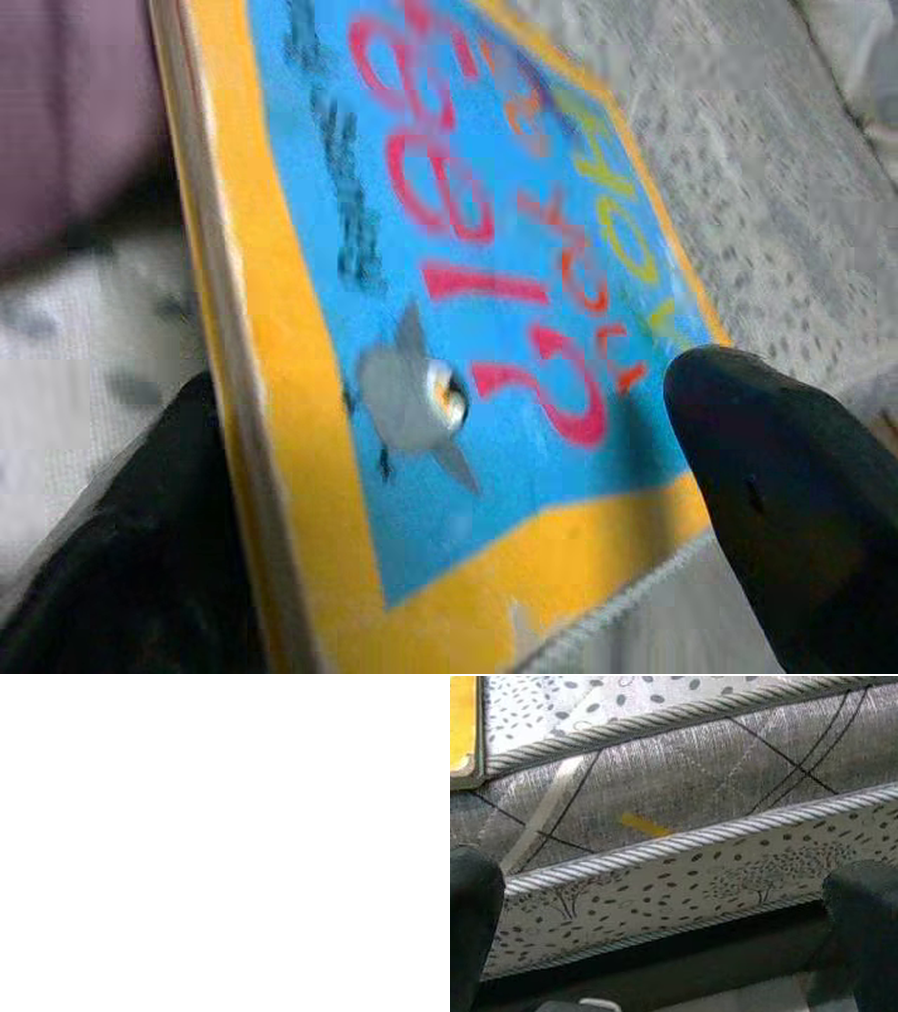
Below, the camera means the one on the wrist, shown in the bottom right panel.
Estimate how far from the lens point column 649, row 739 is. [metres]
About 0.273m.

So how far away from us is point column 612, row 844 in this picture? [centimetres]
Point column 612, row 844 sits about 29.2cm away.

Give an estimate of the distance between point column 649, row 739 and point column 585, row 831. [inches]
~2.4in

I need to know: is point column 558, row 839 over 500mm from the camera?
Nope

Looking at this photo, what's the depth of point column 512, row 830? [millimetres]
Maybe 270mm.

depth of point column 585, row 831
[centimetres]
The depth is 28.2cm.

